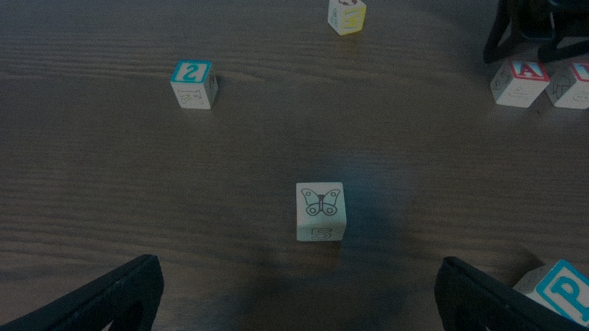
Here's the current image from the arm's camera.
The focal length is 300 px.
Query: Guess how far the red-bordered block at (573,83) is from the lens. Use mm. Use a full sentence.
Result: The red-bordered block at (573,83) has a depth from the camera of 254 mm.
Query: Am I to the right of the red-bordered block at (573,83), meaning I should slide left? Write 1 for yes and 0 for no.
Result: 0
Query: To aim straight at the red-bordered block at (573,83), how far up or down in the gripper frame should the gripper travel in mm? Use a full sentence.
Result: The end-effector-frame vertical offset from the gripper line to the red-bordered block at (573,83) comes out to 24 mm up.
